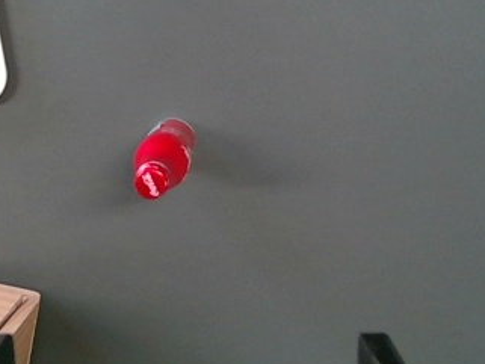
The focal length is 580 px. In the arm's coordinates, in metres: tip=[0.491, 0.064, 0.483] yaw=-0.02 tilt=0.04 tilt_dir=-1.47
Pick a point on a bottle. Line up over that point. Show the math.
Bottle: pixel (160, 162)
Where the gripper would land: (207, 117)
Gap right in the image ≈ -0.038 m
Gap up in the image ≈ -0.018 m
Image right, in the arm's axes = (cos(yaw), sin(yaw)) = (cos(-0.02), sin(-0.02)) = (1.000, -0.020)
Image up, in the arm's axes = (-sin(yaw), cos(yaw)) = (0.020, 1.000)
Move = gap right * image right + gap up * image up = -0.038 * (1.000, -0.020) + (-0.018) * (0.020, 1.000) = (-0.038, -0.017) m
Target = tip + move = (0.491, 0.064) + (-0.038, -0.017) = (0.453, 0.047) m
Length of the move = sqrt((-0.038)^2 + (-0.017)^2) = 0.042 m
Already lined up (within 0.02 m)? 0.042 >= 0.02, so no
